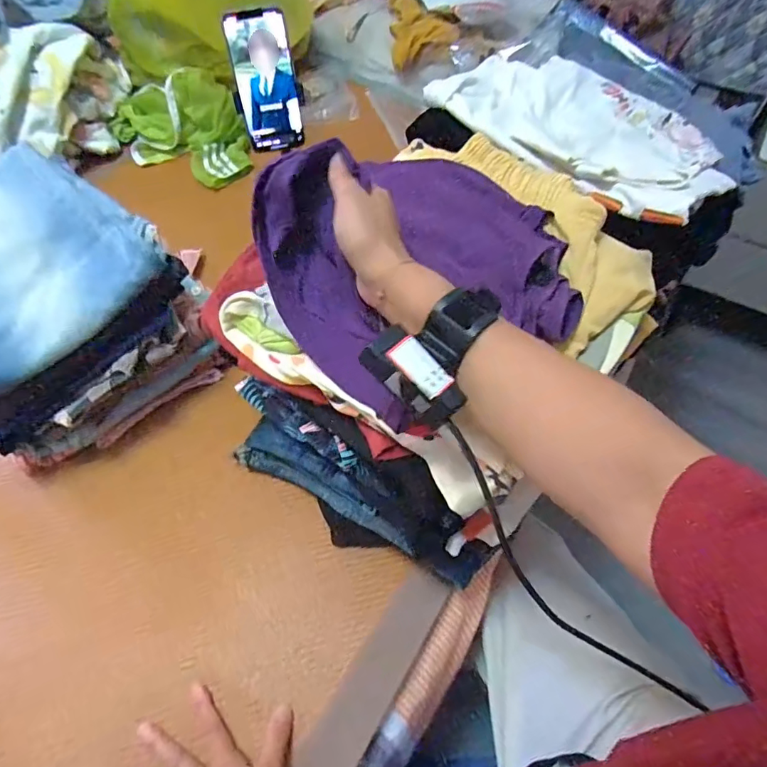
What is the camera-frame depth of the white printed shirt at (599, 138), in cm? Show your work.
Edge pixels: (423, 89), (736, 183)
Actual size parallel to the image plane ~ 33.8 cm
Size in the image = sqrt((736 - 423)**2 + (183 - 89)**2) = 327 px
Focal length ~ 500 px
Depth = focal length * actual size / size in the image = 500 * 33.8 / 327 = 51.7 cm
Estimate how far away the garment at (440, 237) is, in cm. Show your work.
Edge pixels: (266, 168), (414, 426)
Actual size parallel to the image plane ~ 24.0 cm
Size in the image = sqrt((414 - 266)**2 + (426 - 168)**2) = 297 px
Depth = focal length * actual size / size in the image = 500 * 24.0 / 297 = 40.4 cm
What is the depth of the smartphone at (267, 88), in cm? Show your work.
Edge pixels: (250, 9), (278, 150)
Actual size parallel to the image plane ~ 18.2 cm
Size in the image = sqrt((278 - 250)**2 + (150 - 9)**2) = 144 px
Depth = focal length * actual size / size in the image = 500 * 18.2 / 144 = 63.2 cm
